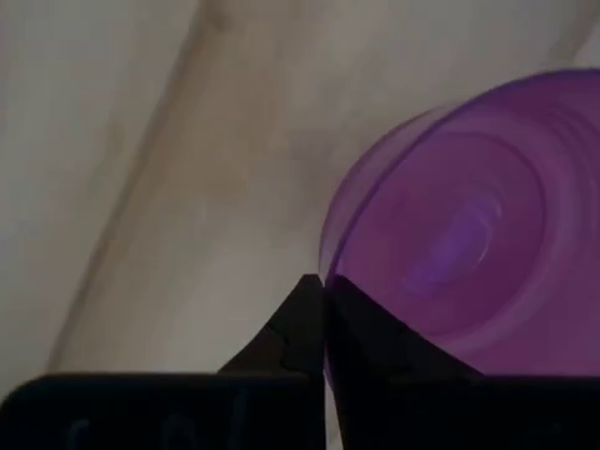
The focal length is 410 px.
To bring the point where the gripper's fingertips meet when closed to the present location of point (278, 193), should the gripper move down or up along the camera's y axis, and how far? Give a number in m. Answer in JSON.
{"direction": "up", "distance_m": 0.033}

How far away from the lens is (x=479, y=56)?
0.532 feet

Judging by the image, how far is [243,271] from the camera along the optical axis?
17.7cm

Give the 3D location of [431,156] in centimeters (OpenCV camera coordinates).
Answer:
(4.8, -2.5, 14.9)

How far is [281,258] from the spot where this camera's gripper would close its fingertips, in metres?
0.07

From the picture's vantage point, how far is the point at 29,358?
0.592 feet

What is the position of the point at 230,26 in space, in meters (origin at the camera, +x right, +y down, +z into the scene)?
(-0.027, -0.076, 0.155)

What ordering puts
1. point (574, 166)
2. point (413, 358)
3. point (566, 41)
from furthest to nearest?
point (566, 41)
point (574, 166)
point (413, 358)

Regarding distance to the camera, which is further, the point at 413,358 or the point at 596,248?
the point at 596,248

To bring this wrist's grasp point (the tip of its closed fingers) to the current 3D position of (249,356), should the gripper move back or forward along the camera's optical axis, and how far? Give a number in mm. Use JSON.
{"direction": "back", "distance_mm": 47}

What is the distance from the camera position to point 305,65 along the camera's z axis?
0.523 feet

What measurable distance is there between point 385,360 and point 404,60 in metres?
0.13

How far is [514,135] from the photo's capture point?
0.469 feet

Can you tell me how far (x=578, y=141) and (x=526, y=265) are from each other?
0.05m

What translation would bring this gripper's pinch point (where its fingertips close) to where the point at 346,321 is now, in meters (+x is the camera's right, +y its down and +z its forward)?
(0.001, -0.002, -0.032)

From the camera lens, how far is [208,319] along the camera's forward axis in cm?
18.1

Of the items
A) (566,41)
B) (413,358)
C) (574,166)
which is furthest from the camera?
(566,41)

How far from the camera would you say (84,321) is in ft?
0.58

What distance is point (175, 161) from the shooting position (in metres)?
0.17

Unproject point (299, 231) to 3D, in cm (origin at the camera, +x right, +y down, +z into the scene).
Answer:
(0.0, 0.3, 17.4)

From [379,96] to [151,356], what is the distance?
0.15 metres

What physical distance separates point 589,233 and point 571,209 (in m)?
0.01

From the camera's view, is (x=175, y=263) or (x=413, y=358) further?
(x=175, y=263)

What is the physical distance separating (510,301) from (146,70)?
0.17m

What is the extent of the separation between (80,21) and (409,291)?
162 millimetres

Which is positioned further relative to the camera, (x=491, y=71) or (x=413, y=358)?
(x=491, y=71)

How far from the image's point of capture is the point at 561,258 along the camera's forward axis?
0.15m
